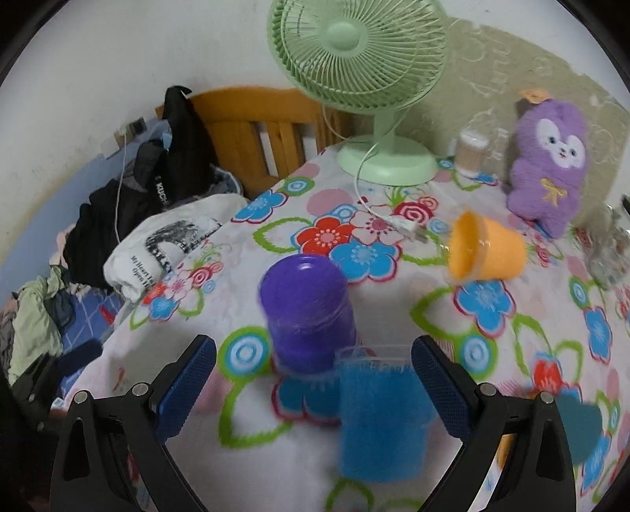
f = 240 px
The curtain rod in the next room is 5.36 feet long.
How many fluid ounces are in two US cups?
Two US cups hold 16 US fluid ounces.
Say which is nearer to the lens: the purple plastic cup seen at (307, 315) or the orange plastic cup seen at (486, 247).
The purple plastic cup
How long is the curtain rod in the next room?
The curtain rod in the next room is 5.36 feet long.
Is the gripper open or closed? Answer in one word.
Open
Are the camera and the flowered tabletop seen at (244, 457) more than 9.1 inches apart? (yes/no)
No
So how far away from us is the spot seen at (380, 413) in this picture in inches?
4.4 inches
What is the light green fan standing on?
The table with the flowered cloth
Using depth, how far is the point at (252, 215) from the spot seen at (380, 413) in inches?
11.1 inches
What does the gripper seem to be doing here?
It seems to be reaching for one of the plastic cups on the table.
